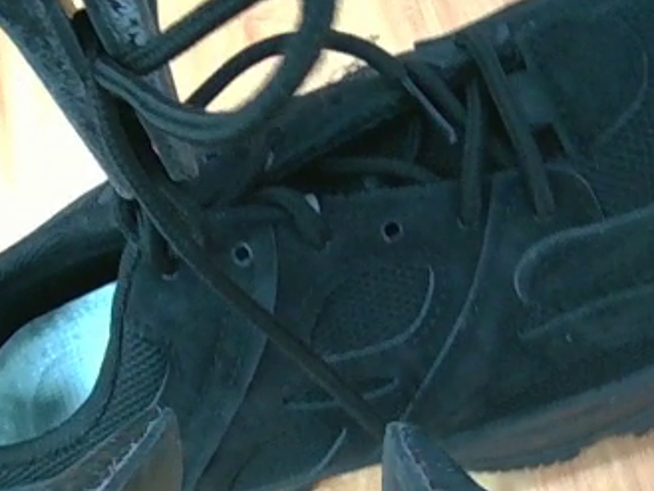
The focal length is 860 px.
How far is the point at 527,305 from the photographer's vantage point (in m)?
0.18

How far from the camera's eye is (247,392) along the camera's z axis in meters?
0.18

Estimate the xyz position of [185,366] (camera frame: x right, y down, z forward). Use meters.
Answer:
(-0.030, 0.026, 0.182)

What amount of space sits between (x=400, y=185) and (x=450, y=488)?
8.9cm

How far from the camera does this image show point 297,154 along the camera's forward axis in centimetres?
18.3

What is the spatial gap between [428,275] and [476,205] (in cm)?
1.8

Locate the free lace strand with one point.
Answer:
[273, 336]

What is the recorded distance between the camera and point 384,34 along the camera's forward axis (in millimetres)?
294

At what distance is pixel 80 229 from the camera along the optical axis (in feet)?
0.69

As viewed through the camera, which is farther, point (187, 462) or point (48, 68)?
point (187, 462)

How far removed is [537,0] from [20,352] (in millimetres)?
175

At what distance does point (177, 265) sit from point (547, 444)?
0.340ft

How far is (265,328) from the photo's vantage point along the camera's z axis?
0.577 feet

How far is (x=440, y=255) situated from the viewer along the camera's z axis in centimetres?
17.7

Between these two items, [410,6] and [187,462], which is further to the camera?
[410,6]

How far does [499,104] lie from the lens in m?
0.17

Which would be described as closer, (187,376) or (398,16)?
(187,376)

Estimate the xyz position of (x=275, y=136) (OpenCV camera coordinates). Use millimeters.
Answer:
(-11, -23, 185)
